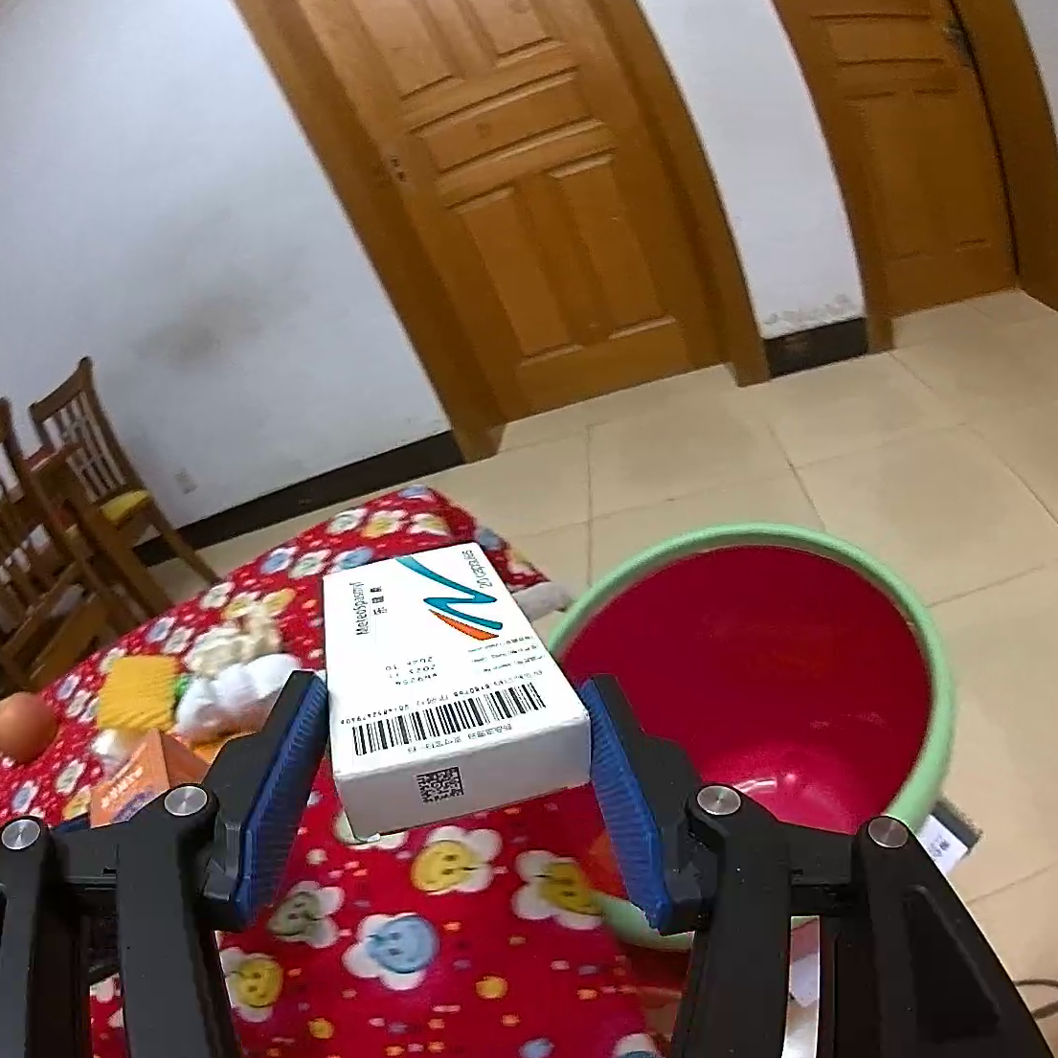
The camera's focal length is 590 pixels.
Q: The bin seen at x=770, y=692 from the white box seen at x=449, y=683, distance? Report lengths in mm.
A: They're about 359 millimeters apart.
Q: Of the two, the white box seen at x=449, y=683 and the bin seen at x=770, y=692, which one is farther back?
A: The farther one is the bin.
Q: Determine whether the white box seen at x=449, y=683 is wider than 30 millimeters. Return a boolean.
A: True
